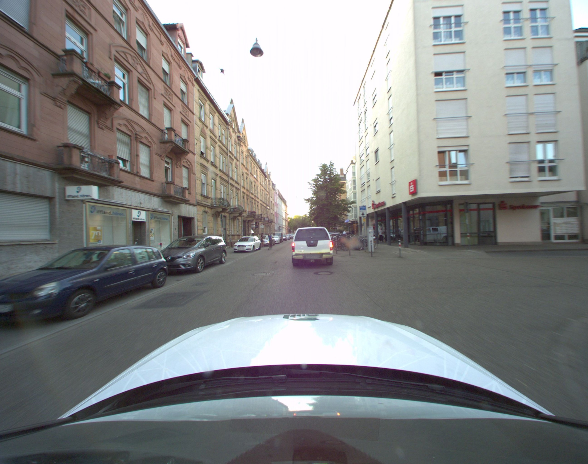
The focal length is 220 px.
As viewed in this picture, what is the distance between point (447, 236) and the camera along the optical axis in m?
15.3

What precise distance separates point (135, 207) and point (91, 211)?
8.13 ft

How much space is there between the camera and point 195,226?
18.7 metres

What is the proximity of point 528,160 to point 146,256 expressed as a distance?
19.5m

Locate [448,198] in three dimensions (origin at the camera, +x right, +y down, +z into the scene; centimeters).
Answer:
(967, -207, 1415)

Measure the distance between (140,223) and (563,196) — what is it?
91.5 ft

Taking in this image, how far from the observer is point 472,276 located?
676 cm

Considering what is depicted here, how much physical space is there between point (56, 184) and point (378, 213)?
949 inches

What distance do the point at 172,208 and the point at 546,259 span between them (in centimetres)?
2110

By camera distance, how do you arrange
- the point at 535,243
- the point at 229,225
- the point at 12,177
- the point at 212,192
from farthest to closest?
the point at 229,225 → the point at 212,192 → the point at 535,243 → the point at 12,177

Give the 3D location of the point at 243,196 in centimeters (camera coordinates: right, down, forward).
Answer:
(-854, -526, 3455)

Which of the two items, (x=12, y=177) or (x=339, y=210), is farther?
(x=339, y=210)

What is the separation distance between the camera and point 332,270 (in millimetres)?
8647

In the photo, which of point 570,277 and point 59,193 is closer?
point 570,277

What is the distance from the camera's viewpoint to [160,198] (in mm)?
14210

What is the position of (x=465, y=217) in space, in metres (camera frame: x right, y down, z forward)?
(11.89, -0.92, 15.61)

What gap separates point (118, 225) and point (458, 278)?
15150 millimetres

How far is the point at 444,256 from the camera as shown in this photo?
1192 cm

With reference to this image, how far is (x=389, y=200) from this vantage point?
58.5 ft

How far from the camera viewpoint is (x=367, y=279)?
6733 mm

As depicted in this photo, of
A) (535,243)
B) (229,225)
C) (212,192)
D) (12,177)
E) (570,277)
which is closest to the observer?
(570,277)

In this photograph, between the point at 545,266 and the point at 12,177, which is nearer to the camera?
the point at 12,177

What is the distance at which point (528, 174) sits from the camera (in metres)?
12.8
